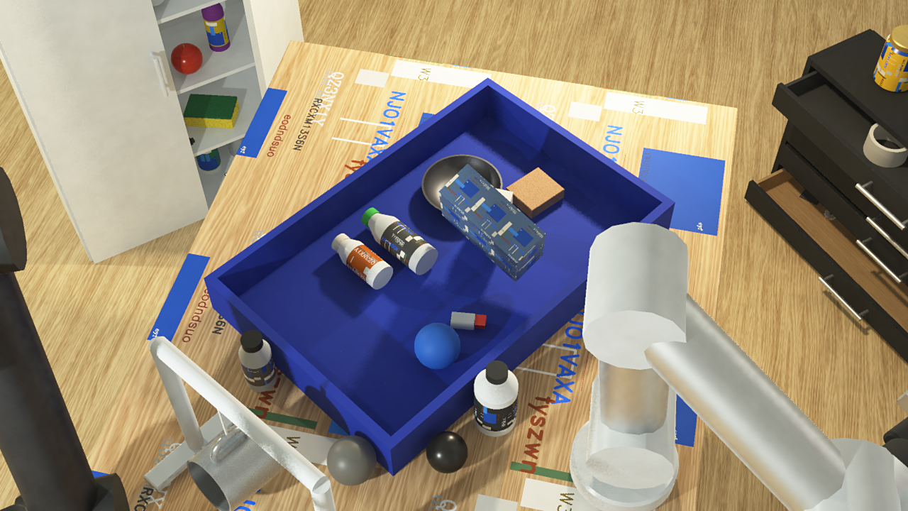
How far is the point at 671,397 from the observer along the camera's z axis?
143.2cm

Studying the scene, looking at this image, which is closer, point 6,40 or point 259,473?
point 259,473

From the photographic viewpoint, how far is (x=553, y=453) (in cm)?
154.3

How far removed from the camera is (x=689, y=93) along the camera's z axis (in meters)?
3.018

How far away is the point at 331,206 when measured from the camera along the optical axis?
1.753 m

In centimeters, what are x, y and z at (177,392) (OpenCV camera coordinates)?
(-35.0, 17.4, 142.1)

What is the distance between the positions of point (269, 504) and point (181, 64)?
1.252 m

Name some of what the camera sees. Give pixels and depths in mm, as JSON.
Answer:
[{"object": "bottle", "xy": [257, 361], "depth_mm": 1549}]

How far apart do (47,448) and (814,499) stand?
824 millimetres

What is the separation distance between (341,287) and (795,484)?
0.788 metres

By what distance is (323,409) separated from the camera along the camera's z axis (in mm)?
1580

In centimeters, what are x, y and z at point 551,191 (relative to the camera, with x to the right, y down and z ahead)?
(15.7, -10.2, 180.7)

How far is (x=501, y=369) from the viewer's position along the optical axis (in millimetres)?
1479

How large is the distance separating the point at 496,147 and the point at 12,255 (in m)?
0.976

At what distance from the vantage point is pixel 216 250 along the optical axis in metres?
1.767

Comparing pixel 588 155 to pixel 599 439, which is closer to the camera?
pixel 599 439

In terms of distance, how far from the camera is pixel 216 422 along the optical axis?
5.126 feet

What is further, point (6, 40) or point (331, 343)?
point (6, 40)
